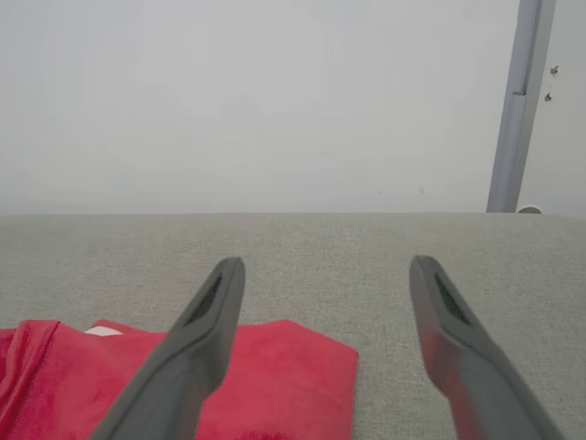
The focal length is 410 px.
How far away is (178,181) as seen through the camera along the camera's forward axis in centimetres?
66.0

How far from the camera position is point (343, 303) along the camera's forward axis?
1.038 ft

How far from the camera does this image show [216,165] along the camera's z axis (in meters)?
0.641

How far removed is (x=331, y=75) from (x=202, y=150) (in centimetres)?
22.5

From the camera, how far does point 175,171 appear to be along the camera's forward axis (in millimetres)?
651

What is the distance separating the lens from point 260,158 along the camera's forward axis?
62.9cm

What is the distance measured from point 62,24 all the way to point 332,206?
0.459 metres

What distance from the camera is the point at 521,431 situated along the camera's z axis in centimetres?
6.1

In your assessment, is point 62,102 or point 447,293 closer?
point 447,293

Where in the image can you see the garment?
(285, 398)

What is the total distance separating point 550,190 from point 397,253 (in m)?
0.409

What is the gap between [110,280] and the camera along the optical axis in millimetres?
369

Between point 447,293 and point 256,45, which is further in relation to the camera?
point 256,45

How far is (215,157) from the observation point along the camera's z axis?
634mm

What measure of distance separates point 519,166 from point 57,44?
68.8 centimetres

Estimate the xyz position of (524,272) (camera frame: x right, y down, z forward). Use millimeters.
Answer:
(195, 45, 337)

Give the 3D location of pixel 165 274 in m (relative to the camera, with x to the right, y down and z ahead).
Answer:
(-0.111, 0.047, 0.370)
